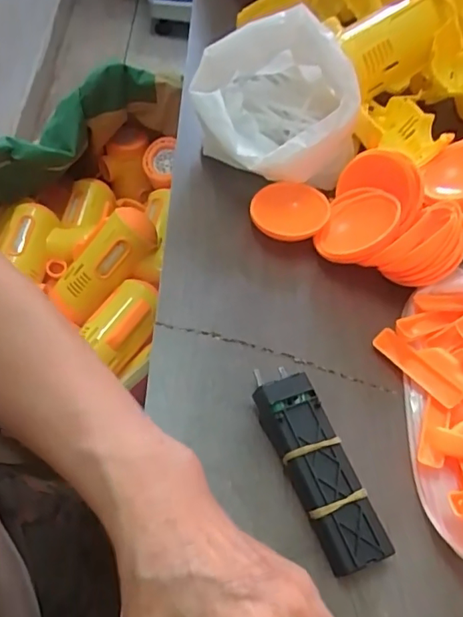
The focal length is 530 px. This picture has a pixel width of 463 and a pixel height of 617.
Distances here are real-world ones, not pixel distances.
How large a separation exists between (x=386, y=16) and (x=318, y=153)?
16.3 cm

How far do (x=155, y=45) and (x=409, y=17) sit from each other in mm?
1517

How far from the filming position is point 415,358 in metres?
0.343

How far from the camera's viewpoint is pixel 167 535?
0.664 feet

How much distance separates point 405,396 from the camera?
0.338m

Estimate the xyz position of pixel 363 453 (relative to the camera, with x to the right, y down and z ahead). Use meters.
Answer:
(0.079, 0.087, 0.315)

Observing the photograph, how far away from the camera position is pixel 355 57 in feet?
1.441

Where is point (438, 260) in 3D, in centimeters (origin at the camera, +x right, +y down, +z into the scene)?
(13.1, -2.8, 35.2)

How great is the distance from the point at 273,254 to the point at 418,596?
0.767 feet

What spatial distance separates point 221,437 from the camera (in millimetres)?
306

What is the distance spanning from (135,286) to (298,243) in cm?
22.9

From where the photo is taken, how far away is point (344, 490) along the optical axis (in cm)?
27.8

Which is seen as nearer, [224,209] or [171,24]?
[224,209]

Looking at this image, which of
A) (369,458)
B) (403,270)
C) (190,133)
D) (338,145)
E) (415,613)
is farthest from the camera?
(190,133)

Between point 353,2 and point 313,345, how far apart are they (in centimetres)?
35.1

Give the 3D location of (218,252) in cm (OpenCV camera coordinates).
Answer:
(-1.0, -3.8, 37.7)

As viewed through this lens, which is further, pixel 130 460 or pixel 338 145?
pixel 338 145

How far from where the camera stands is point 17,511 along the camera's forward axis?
374mm

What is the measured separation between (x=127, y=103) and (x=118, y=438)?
50.7 centimetres

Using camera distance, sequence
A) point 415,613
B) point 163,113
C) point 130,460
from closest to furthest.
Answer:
1. point 130,460
2. point 415,613
3. point 163,113

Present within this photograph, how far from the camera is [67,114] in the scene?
609mm

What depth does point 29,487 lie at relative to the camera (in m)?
0.406

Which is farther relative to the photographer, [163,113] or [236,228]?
[163,113]
